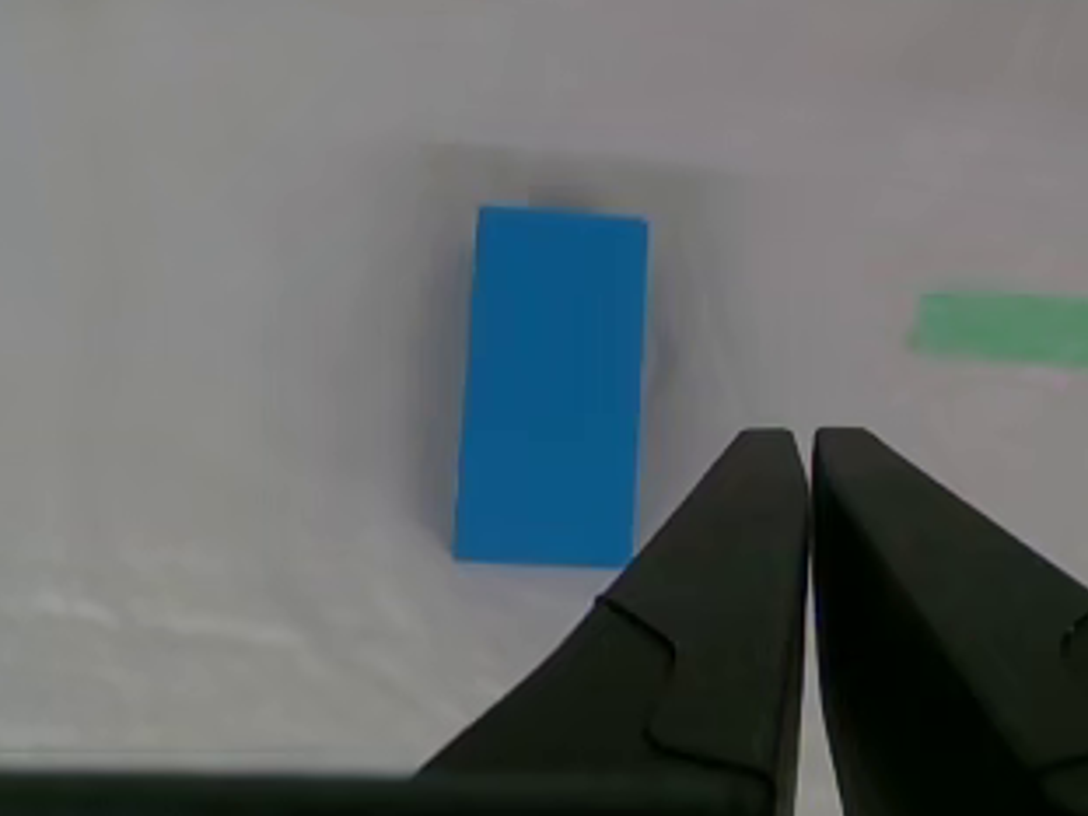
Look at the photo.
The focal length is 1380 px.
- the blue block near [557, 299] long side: 3 inches
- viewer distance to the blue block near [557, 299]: 13 inches
